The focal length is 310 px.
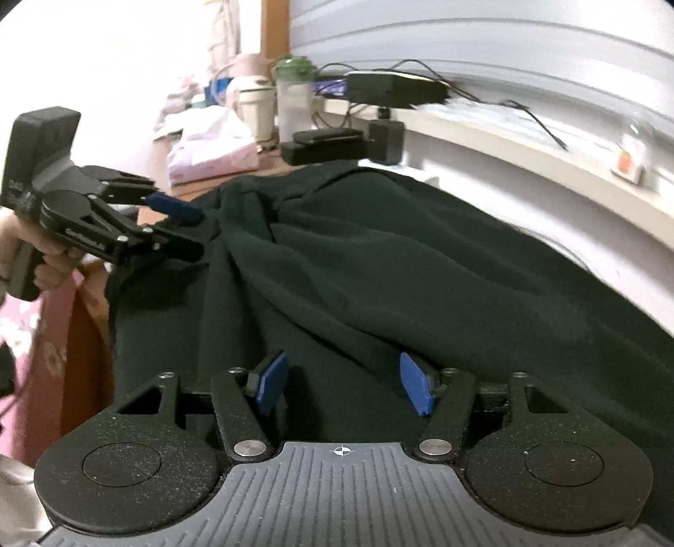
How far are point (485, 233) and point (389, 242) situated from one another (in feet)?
0.365

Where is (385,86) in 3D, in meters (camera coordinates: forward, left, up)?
(0.436, -0.066, 0.316)

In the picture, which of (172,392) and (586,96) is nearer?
(172,392)

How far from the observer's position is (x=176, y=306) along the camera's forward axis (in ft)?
0.612

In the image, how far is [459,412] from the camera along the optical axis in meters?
0.070

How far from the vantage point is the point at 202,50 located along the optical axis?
46.45 inches

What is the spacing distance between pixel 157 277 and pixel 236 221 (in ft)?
0.270

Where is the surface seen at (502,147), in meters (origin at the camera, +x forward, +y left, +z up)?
(0.304, -0.181, 0.154)

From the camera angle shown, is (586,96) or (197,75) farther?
(197,75)

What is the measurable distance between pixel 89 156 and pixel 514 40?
1.904 meters

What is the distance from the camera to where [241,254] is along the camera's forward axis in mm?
209

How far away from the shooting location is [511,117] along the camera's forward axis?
1.202 ft

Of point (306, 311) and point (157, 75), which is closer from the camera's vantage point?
point (306, 311)

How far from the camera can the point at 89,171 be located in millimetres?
214

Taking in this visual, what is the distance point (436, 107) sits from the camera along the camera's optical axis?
41.7 cm

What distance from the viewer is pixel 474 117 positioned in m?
0.385

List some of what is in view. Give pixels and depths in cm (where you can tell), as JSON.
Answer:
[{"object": "green lid", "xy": [295, 67], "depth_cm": 53.1}, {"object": "garment", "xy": [400, 274]}]

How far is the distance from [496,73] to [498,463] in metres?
0.510
